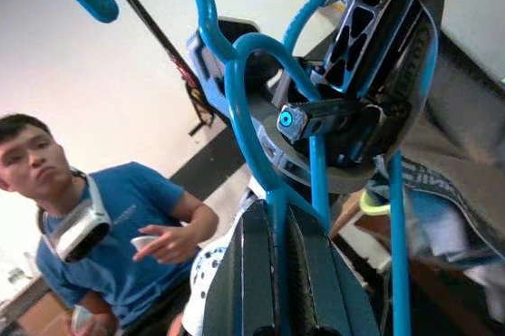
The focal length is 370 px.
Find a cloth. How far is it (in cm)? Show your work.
Location: (140, 198)
Edge pixels: (90, 290), (172, 183)
Apparent size = √((172 - 90)² + (290 - 183)²) = 135 px
Real size ≈ 38.3 cm
Depth = focal length · real size / apparent size = 370 · 38.3 / 135 = 105.0 cm
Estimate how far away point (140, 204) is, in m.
1.04
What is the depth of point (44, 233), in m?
1.02
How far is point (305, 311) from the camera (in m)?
0.07
